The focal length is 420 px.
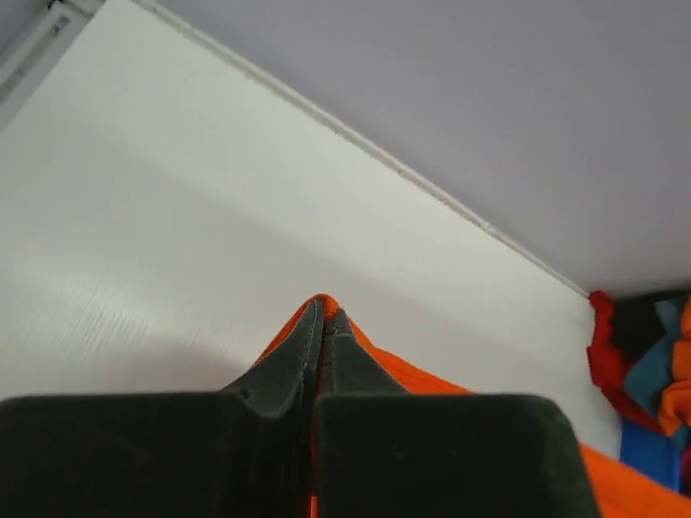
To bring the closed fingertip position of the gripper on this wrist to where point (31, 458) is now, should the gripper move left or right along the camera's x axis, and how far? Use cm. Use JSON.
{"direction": "left", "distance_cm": 1.7}

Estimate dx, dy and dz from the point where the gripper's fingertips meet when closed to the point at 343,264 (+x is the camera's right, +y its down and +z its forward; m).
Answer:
(0.001, -0.018, 0.374)

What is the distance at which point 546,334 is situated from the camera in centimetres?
67.2

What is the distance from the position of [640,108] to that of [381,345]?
37.1 centimetres

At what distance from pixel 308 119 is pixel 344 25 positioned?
13.1 cm

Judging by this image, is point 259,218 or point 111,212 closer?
point 111,212

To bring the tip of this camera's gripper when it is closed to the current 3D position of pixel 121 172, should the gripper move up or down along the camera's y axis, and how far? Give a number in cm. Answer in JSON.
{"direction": "up", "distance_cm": 11.2}

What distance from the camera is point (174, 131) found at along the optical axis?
45.6 cm

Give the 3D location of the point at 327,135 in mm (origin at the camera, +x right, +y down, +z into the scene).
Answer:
(-27, -167, 547)

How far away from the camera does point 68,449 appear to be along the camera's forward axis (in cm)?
3.2

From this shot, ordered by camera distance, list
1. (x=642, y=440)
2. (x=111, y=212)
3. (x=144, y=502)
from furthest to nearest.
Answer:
(x=642, y=440)
(x=111, y=212)
(x=144, y=502)

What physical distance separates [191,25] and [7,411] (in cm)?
56.4

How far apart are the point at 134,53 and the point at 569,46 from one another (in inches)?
17.26

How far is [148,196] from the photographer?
0.432 meters

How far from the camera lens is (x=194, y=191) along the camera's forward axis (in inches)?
17.89

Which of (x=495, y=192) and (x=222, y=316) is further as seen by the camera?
(x=495, y=192)

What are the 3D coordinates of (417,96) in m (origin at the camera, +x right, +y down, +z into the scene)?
(0.080, -0.194, 0.487)

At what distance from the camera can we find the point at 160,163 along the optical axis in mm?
443

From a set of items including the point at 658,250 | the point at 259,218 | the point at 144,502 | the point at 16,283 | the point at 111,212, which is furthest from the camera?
the point at 658,250

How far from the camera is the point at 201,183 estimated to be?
0.459 metres

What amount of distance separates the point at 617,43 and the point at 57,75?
0.523 meters

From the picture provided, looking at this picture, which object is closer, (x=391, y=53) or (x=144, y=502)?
(x=144, y=502)

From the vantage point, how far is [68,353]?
1.232ft

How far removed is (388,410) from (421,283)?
549mm

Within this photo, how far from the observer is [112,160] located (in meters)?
0.422

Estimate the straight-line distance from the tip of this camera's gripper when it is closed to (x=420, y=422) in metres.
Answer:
0.117

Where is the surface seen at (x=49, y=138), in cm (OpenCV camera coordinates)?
(-28.7, -12.0, 40.0)
